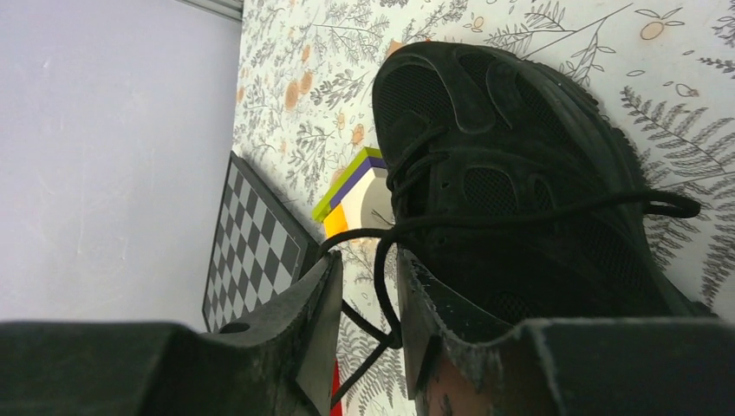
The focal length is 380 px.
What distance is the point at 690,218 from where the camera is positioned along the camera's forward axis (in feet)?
0.51

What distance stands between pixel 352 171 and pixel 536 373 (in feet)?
0.90

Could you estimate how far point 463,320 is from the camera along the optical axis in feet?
0.26

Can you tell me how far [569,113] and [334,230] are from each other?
8.10 inches

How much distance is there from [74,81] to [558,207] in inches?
30.11

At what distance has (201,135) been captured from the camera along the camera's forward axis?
2.403 feet

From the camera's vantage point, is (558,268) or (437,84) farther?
(437,84)

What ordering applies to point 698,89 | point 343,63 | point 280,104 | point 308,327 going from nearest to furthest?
point 308,327
point 698,89
point 343,63
point 280,104

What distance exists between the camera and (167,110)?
69.5 cm

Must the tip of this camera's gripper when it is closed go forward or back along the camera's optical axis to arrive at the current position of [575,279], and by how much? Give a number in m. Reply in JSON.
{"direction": "back", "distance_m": 0.022}

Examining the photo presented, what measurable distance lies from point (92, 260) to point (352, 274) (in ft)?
1.78

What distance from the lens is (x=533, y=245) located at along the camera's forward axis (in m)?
0.13

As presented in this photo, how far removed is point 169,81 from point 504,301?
2.495 feet

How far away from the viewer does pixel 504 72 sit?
17.8cm

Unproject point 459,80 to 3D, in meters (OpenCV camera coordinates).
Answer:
(0.043, -0.064, 0.181)

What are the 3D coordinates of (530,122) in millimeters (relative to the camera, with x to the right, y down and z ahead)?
(68, -38, 159)

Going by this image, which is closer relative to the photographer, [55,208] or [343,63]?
[343,63]

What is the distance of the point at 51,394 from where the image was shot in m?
0.03

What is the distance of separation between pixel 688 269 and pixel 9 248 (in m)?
0.81

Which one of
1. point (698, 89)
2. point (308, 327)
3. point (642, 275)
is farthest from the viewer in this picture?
point (698, 89)

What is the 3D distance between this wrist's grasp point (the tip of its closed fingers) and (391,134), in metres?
0.08

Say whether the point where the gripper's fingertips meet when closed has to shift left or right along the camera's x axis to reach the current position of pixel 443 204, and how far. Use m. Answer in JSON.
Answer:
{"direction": "right", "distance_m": 0.030}

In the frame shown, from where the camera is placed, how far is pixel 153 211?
2.257 feet

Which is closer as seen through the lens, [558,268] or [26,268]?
[558,268]

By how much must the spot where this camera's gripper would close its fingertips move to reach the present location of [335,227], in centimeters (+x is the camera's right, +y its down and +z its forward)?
(-2.9, -0.5, 16.9)

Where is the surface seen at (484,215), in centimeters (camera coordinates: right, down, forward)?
(4.3, 0.1, 14.1)

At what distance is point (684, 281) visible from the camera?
0.16 metres
